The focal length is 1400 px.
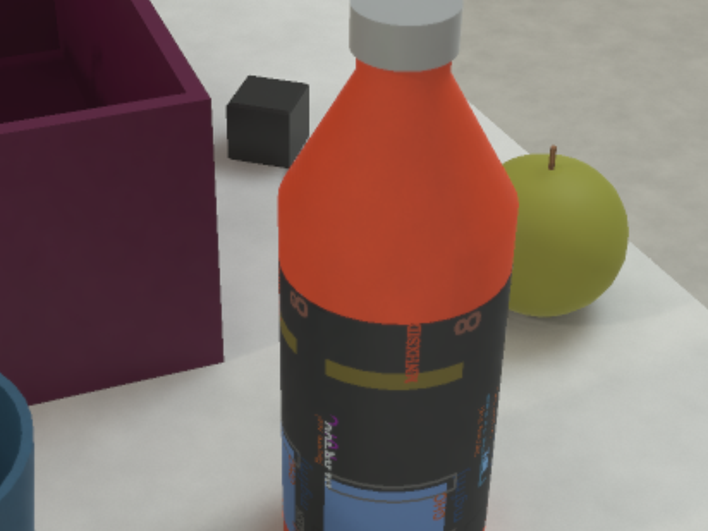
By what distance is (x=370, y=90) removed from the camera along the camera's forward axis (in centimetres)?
37.5

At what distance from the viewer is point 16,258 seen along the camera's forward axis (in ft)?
1.64

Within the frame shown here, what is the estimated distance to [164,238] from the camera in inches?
20.42

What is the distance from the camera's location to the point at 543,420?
538mm

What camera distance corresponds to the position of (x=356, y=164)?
0.38 metres

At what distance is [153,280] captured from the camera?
0.53m

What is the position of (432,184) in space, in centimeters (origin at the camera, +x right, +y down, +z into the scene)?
(2.1, -2.2, 37.6)

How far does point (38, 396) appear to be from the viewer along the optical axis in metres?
0.54

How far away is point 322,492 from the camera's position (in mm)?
436

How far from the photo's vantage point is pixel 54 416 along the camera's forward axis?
0.53 m
